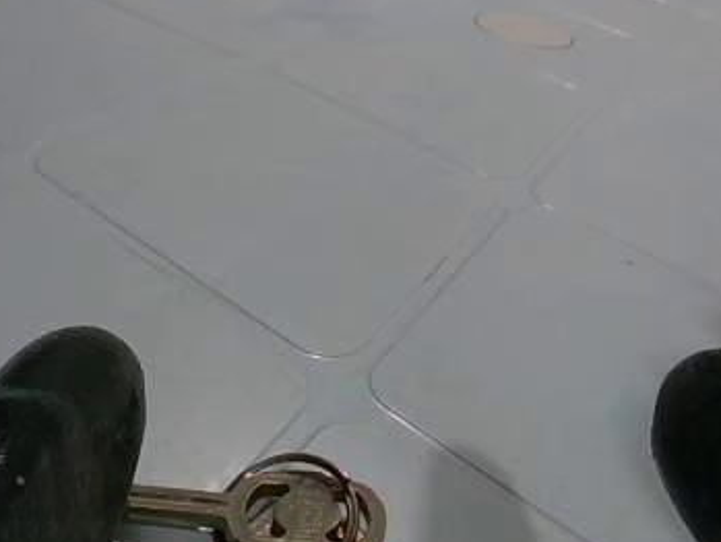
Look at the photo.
Relative to the camera, pixel (711,166) sits at a depth of 30.4cm.
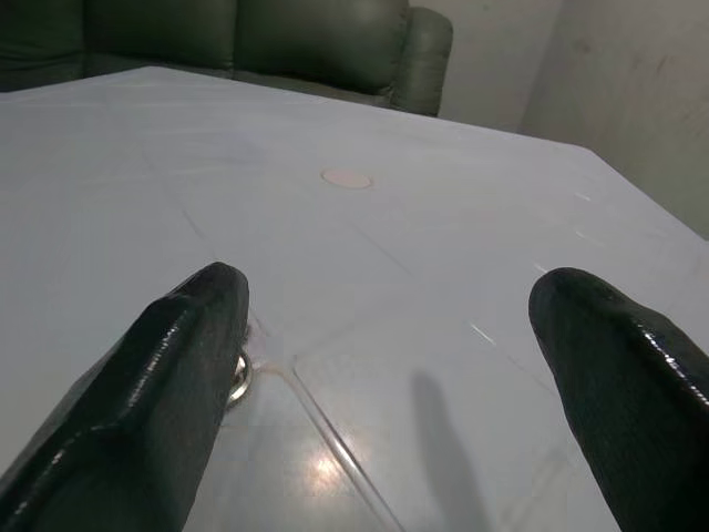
Relative to the camera, pixel (424,365) sits at a depth of 22.4cm.
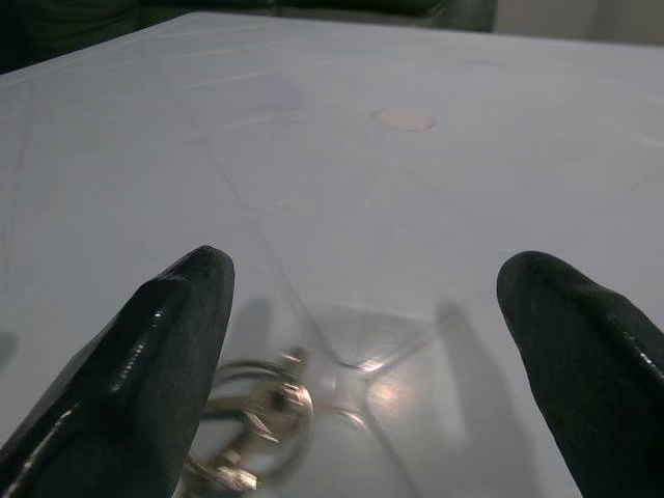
Relative to the camera, pixel (462,386) sits at a depth of 15.1cm.
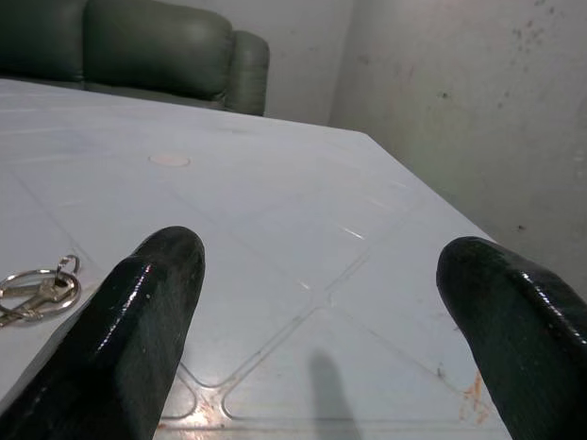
Relative to the camera, pixel (63,149) sits at a depth of 45.2cm.
